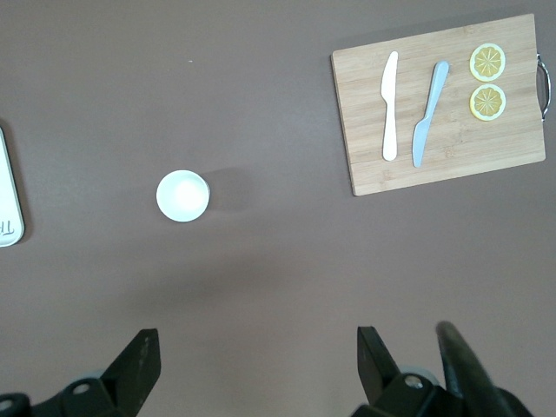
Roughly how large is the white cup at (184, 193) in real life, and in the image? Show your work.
True size ≈ 7.8 cm
Edges: (164, 214), (201, 177)
Size in pixels = sqrt((201 - 164)^2 + (214 - 177)^2) = 52 px
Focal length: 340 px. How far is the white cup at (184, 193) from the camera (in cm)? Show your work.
Depth = focal length * true size / size in pixels = 340 * 7.8 / 52 = 51.0 cm
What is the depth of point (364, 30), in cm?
54.4
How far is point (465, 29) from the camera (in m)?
0.537
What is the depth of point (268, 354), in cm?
60.9
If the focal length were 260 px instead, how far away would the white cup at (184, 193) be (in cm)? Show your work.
Depth = focal length * true size / size in pixels = 260 * 7.8 / 52 = 39.0 cm
